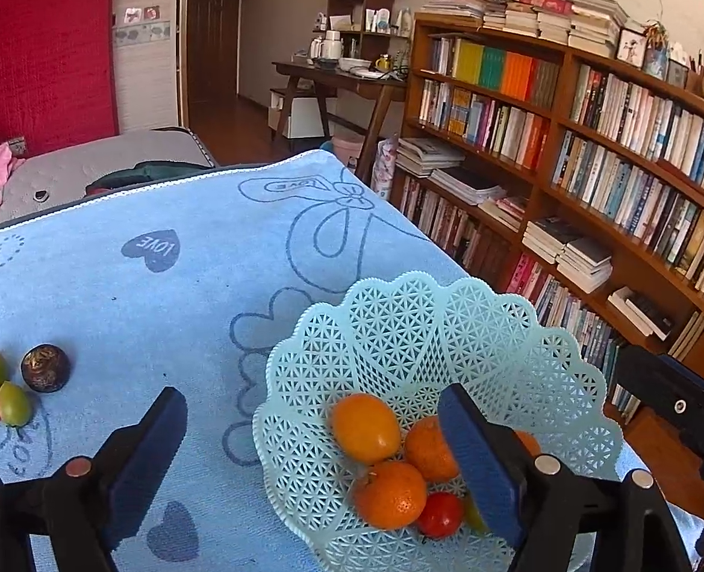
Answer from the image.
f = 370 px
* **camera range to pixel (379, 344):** 255 mm.
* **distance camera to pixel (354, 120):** 2488 mm.
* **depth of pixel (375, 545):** 152 mm.
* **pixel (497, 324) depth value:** 259 mm.
